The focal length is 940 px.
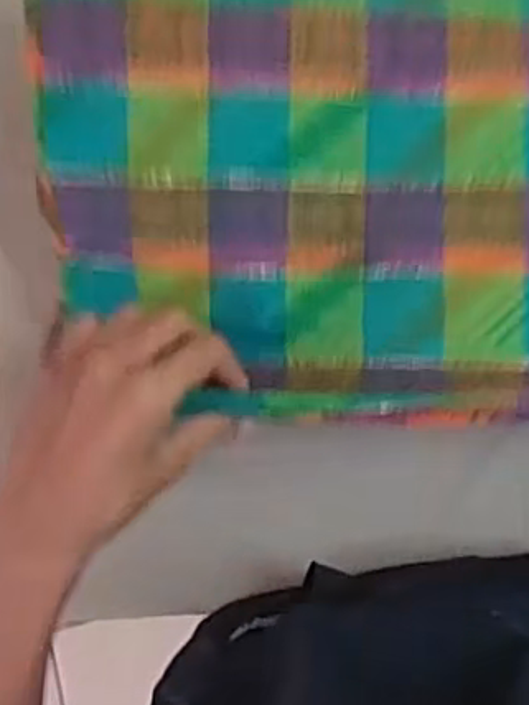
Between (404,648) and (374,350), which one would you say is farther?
(374,350)

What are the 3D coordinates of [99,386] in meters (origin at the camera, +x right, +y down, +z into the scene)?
(-0.075, 0.016, 0.442)

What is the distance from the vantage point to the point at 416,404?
489 millimetres

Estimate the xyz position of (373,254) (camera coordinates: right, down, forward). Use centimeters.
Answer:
(5.9, -5.3, 50.7)

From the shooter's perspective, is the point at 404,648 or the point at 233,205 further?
the point at 233,205

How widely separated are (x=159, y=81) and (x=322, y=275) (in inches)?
5.18

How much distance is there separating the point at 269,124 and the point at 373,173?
0.06 metres

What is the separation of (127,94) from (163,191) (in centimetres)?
5.2

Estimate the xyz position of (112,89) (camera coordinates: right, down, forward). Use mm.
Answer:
(-78, -137, 513)

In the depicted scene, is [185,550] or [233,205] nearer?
[233,205]

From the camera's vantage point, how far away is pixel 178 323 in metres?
0.48

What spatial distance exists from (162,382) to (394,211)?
0.522 feet

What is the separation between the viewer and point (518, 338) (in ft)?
1.59

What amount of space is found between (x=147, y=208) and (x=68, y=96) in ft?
0.23

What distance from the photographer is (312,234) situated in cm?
51.2

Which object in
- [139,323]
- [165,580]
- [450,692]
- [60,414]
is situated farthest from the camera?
[165,580]

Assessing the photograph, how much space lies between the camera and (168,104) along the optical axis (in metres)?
0.51

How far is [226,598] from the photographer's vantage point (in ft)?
1.94

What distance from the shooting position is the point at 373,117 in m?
0.51

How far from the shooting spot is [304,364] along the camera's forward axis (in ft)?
1.68

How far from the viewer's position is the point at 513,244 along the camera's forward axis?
1.623ft

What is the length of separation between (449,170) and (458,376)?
0.367ft

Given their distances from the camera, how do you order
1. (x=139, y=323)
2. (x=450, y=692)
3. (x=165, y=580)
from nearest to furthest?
(x=450, y=692) < (x=139, y=323) < (x=165, y=580)
